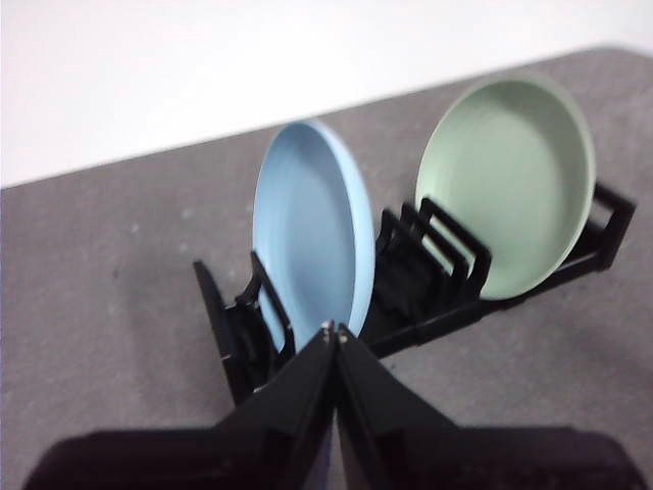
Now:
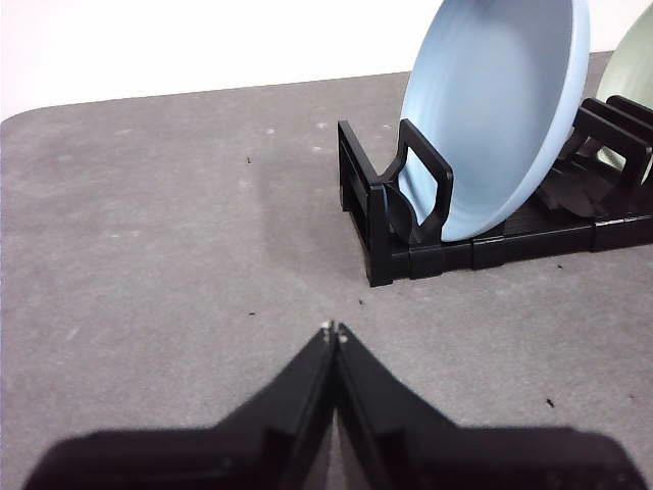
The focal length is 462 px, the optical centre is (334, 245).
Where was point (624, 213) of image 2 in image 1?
[436, 313]
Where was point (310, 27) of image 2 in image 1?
[161, 99]
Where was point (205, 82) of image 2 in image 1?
[59, 165]
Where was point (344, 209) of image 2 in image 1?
[212, 331]
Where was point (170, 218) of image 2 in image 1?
[42, 370]
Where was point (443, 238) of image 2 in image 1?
hidden
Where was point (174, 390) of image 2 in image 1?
out of view
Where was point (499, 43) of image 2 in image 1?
[318, 194]
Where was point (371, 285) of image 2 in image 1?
hidden
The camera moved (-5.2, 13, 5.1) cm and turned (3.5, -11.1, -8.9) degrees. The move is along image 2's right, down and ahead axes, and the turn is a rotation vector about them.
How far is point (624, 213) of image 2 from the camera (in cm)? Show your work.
Match in image 1: (436, 313)
Lens distortion: small
With the camera's turn undone = (436, 313) rotated by (-3.5, 11.1, 8.9) degrees = (522, 371)
Shift in y = 371 − 213 = 158 px
Pixels from centre = 371 − 245 = 126 px
Depth = (focal length × move down − pixels from centre × move ahead) / shift = (462 × 13 − 126 × 5.1) / 158 = (6006 − 642.6) / 158 = 5363.4 / 158 = 33.9 cm
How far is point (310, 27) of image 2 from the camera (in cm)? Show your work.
Match in image 1: (161, 99)
Lens distortion: small
With the camera's turn undone = (161, 99) rotated by (-3.5, 11.1, 8.9) degrees = (280, 119)
Shift in y = 119 − 27 = 92 px
Pixels from centre = 119 − 245 = -126 px
Depth = (focal length × move down − pixels from centre × move ahead) / shift = (462 × 13 − (-126) × 5.1) / 92 = (6006 − (-642.6)) / 92 = 6648.6 / 92 = 72.3 cm
